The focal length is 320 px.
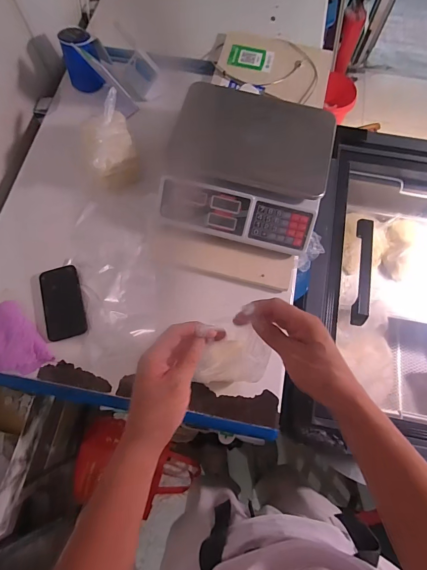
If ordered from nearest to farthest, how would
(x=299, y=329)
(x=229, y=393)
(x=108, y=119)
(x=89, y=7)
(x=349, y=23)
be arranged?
(x=299, y=329), (x=229, y=393), (x=108, y=119), (x=89, y=7), (x=349, y=23)

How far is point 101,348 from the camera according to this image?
0.640 m

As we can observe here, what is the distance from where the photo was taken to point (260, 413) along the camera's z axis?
0.617 metres

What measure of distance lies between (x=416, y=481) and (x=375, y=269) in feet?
2.563

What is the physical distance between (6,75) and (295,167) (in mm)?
737

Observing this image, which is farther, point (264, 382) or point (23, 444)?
point (23, 444)

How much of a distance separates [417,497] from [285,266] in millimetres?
452

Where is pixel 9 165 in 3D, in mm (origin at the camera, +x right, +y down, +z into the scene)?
(-537, -313, 839)

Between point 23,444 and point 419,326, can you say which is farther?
point 419,326

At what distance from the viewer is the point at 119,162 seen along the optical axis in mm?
692

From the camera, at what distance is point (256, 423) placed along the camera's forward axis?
0.613 meters

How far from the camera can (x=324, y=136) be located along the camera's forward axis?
0.673 m

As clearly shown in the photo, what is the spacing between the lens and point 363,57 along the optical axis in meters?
2.144

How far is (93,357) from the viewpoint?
632mm

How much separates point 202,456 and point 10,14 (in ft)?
5.042

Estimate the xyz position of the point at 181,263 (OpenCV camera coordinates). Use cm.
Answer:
(-7.0, -4.6, 69.1)

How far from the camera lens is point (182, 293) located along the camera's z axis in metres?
0.685

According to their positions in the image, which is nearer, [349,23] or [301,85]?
[301,85]

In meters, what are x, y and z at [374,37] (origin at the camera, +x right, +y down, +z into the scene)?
(1.028, -1.575, 2.034)

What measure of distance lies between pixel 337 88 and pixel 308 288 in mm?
1577

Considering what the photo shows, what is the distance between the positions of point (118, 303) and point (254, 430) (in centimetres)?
36.9

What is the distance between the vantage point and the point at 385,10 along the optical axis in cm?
186.6

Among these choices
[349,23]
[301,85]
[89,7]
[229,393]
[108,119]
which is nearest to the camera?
[229,393]
